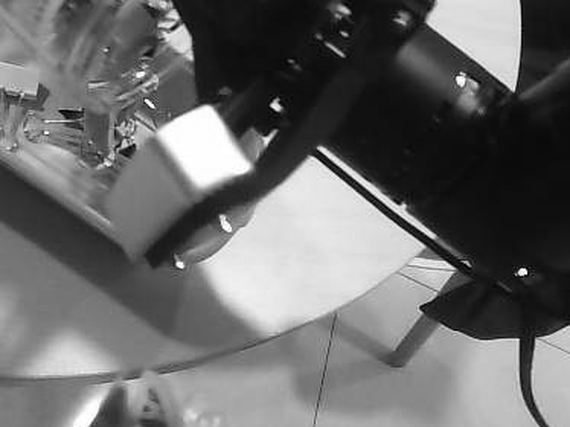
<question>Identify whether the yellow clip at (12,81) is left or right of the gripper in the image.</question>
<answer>Left</answer>
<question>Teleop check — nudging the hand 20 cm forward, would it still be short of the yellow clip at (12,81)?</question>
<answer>Yes</answer>
